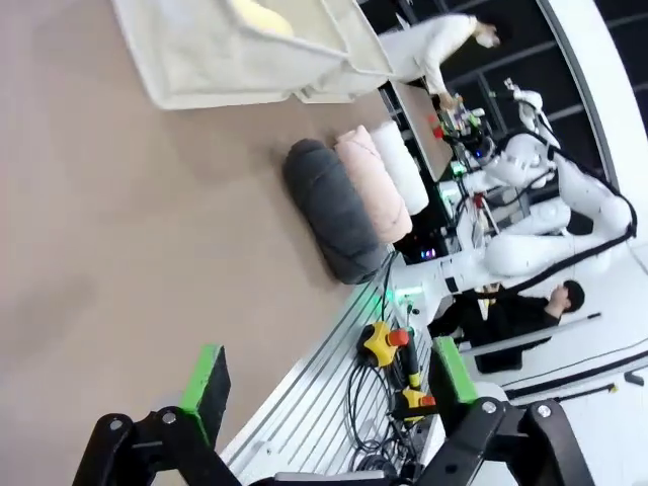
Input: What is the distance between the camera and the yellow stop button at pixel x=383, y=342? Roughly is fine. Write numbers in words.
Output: Seven hundred ninety-one millimetres.
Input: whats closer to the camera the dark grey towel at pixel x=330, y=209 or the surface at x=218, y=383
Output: The surface at x=218, y=383.
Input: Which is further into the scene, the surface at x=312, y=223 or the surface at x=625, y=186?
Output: The surface at x=625, y=186.
